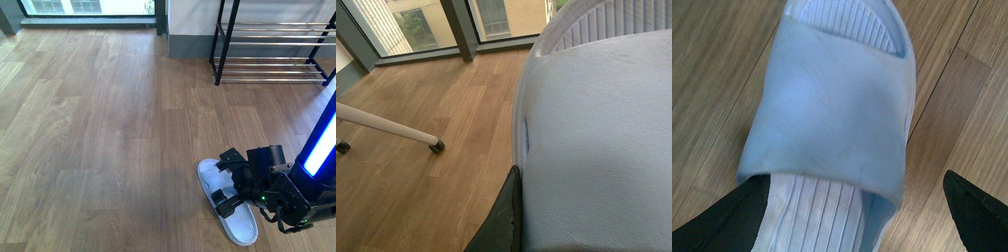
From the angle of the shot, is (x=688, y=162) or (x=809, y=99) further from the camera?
(x=688, y=162)

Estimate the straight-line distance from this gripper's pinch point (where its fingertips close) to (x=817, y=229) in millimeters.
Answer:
59

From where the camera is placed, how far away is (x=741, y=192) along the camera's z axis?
0.255ft

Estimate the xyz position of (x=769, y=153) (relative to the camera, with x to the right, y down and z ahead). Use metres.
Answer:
(-0.029, 0.010, 0.085)

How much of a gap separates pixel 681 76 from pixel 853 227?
152 mm

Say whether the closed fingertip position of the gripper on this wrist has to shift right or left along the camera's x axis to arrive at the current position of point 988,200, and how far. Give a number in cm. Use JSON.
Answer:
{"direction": "right", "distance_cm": 4.8}

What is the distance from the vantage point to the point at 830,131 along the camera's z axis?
90mm

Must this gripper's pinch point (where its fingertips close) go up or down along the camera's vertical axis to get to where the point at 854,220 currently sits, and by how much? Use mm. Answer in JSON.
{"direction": "down", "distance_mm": 39}

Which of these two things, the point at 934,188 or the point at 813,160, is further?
the point at 934,188

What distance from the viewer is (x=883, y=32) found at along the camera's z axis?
0.138 meters

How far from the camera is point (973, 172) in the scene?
0.167 meters

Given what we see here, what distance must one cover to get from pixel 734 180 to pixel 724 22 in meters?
0.109

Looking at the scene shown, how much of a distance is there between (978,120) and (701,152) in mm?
209

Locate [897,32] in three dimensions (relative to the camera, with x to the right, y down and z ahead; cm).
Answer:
(3.9, -6.5, 14.1)

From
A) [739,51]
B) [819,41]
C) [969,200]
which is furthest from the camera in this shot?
[739,51]

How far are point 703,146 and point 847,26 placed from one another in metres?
0.123

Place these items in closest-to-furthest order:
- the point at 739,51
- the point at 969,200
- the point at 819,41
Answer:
1. the point at 969,200
2. the point at 819,41
3. the point at 739,51

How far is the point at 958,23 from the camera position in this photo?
164 millimetres

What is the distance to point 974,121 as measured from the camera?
167mm

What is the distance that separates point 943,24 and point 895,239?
6.65 inches

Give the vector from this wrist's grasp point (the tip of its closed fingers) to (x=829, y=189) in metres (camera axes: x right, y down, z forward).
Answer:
(-0.015, 0.017, 0.036)

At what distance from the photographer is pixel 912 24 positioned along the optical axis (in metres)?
0.157

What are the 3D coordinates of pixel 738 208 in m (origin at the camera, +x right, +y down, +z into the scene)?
(-0.035, 0.028, 0.072)

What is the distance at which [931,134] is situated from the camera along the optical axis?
161 mm

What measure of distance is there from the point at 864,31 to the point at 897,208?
0.107m

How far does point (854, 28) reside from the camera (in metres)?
0.131
